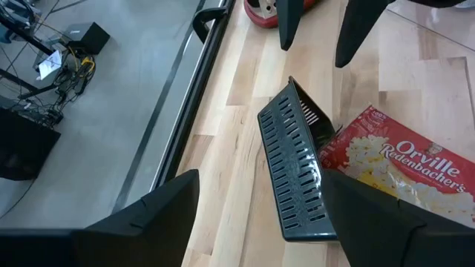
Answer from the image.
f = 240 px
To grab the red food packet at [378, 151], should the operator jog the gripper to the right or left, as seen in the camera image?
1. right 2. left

1.

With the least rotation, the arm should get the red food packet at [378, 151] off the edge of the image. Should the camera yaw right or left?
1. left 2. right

1.

